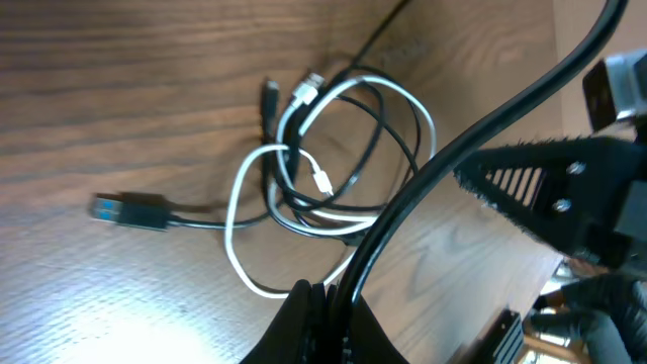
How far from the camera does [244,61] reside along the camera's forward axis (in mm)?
237

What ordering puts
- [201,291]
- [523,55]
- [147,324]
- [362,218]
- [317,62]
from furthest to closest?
[523,55]
[362,218]
[317,62]
[201,291]
[147,324]

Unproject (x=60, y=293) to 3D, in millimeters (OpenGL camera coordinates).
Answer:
(-144, -60, -176)

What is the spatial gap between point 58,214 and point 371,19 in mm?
295

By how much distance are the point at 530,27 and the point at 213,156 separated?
606 millimetres

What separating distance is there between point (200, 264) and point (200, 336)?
50 millimetres

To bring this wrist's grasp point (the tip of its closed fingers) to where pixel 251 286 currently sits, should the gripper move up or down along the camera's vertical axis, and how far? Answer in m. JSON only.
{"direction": "down", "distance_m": 0.044}

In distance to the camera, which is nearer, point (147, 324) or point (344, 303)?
point (344, 303)

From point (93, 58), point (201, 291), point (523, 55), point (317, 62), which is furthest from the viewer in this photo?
point (523, 55)

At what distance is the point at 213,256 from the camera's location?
22.9 cm

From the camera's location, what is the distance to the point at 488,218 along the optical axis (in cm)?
49.0

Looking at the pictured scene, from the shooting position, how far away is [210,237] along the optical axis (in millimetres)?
227

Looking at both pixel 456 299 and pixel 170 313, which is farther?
pixel 456 299

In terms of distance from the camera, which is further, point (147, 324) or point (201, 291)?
point (201, 291)

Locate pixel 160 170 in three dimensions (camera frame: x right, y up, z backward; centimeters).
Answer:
(-10.4, 0.8, -20.5)

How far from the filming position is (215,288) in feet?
0.756

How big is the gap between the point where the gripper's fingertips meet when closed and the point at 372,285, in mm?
252

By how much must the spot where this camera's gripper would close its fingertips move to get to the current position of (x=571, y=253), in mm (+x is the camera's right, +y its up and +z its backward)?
(129, -3, -74)

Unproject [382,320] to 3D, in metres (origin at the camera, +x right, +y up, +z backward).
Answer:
(0.060, -0.145, -0.345)

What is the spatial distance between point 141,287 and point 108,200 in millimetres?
57

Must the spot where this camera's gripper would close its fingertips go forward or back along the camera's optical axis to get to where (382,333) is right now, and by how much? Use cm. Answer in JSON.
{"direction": "back", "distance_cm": 3.1}

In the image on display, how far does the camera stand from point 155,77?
201 millimetres

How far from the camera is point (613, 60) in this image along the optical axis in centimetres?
18.8

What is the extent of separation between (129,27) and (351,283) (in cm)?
20.0

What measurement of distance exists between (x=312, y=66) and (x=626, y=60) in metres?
0.205

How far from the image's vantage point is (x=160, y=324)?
0.208 m

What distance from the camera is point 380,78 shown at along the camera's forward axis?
0.315 meters
